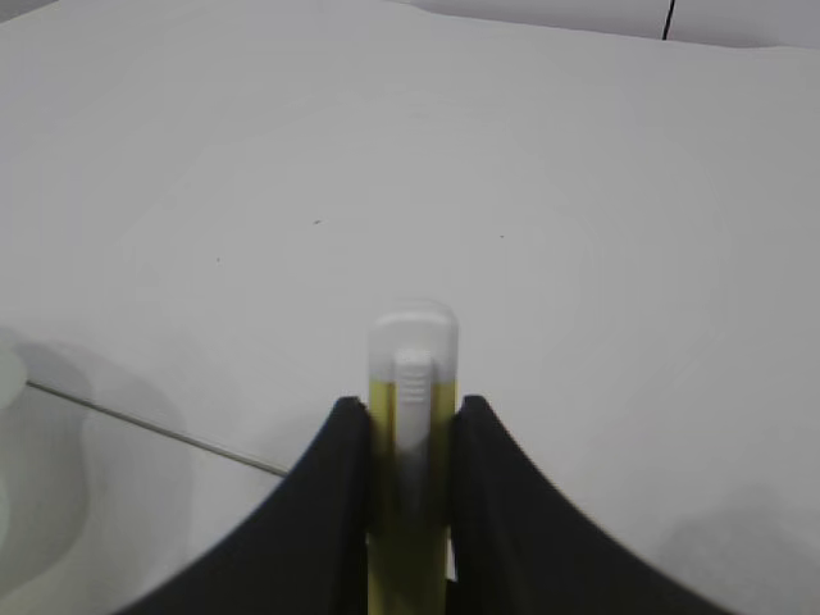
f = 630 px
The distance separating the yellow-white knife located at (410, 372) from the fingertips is 1.5 cm.
